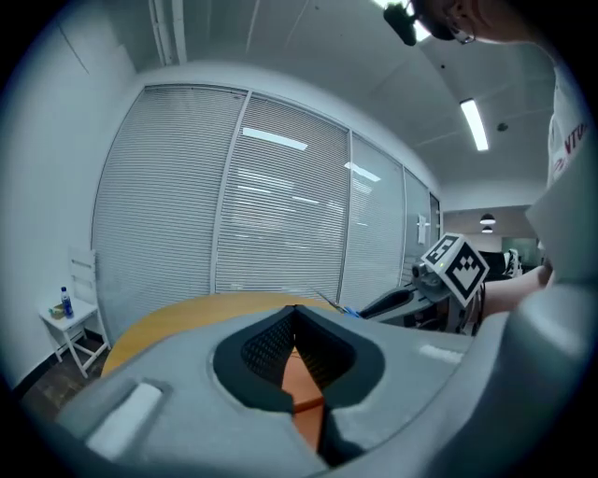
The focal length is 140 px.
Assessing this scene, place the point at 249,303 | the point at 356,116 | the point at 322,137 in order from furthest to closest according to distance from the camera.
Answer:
1. the point at 356,116
2. the point at 322,137
3. the point at 249,303

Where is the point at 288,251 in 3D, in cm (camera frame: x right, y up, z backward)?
(-7.5, -11.1, -109.5)

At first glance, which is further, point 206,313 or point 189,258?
point 189,258

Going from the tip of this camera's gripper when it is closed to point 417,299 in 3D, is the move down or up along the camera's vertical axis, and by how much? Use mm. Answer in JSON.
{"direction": "down", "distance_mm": 27}

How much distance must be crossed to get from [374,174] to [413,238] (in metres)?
1.257

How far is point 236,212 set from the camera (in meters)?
0.940

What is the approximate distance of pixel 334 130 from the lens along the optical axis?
125.9cm

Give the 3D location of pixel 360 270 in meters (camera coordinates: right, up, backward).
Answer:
(0.661, -0.350, -1.405)

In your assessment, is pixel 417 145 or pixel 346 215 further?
pixel 417 145

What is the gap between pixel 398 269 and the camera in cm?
170.9

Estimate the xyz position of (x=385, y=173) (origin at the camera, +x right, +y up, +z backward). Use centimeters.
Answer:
(114.3, 84.2, -157.7)

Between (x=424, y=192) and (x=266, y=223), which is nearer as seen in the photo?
(x=266, y=223)

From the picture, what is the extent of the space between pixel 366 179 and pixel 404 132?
1.750m

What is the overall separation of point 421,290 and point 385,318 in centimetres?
6.5

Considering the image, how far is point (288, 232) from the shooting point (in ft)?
3.583

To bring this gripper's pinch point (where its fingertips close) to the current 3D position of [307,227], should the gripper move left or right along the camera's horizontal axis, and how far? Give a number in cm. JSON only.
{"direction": "right", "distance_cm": 7.4}

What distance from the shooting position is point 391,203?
162.0 cm

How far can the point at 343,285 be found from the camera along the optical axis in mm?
1314

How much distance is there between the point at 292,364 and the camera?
0.268 metres

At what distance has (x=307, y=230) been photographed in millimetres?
1157

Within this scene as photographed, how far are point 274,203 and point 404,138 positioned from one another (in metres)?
2.648

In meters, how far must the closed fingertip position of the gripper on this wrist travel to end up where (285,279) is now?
1.025

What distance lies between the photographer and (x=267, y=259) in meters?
1.033

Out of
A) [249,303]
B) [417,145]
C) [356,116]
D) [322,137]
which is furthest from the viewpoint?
[417,145]

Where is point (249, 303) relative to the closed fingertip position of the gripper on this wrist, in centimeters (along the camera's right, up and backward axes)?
(-27.1, -31.3, -60.1)

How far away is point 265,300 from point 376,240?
1337 millimetres

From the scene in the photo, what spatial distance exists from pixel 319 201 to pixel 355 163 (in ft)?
2.228
